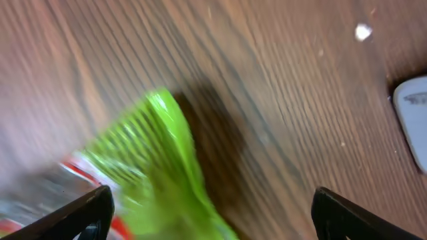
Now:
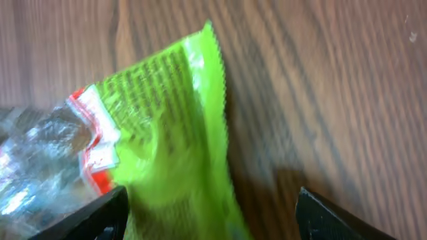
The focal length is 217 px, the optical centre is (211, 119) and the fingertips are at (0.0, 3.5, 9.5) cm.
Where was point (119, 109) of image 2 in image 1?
[111, 165]
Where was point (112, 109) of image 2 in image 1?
[105, 166]
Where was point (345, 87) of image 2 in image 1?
[280, 101]
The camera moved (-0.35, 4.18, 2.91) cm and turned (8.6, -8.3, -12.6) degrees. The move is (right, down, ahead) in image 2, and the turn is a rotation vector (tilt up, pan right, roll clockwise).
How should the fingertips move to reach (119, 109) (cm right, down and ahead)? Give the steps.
In image 1: (111, 165)
Lens distortion: small
With the camera's turn undone = (111, 165) rotated by (-8.6, 8.3, 12.6) degrees = (133, 177)
Disparity in y = 177 - 109 = 68 px
Pixels from centre = 177 - 119 = 58 px
Depth = (focal length · move down - pixels from centre · move ahead) / disparity = (217 · 4.18 - 58 · 2.91) / 68 = (907.06 - 168.78) / 68 = 738.28 / 68 = 10.9 cm
Right of the camera = (x - centre x) · depth / focal length = (119 - 211) · 10.9 / 217 = -4.6 cm
Down from the camera = (y - centre y) · depth / focal length = (109 - 119) · 10.9 / 217 = -0.5 cm
From the fingertips = (right, down, depth) - fingertips = (-4.6, -0.5, 10.9) - (0.0, 3.5, 9.5) = (-4.6, -4.0, 1.4) cm
Between the fingers? no
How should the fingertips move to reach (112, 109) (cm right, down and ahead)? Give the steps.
In image 1: (105, 166)
Lens distortion: small
With the camera's turn undone = (105, 166) rotated by (-8.6, 8.3, 12.6) degrees = (128, 176)
Disparity in y = 176 - 109 = 67 px
Pixels from centre = 176 - 119 = 57 px
Depth = (focal length · move down - pixels from centre · move ahead) / disparity = (217 · 4.18 - 57 · 2.91) / 67 = (907.06 - 165.87) / 67 = 741.19 / 67 = 11.1 cm
Right of the camera = (x - centre x) · depth / focal length = (112 - 211) · 11.1 / 217 = -5.1 cm
Down from the camera = (y - centre y) · depth / focal length = (109 - 119) · 11.1 / 217 = -0.5 cm
From the fingertips = (right, down, depth) - fingertips = (-5.1, -0.5, 11.1) - (0.0, 3.5, 9.5) = (-5.1, -4.0, 1.6) cm
Between the fingers? no
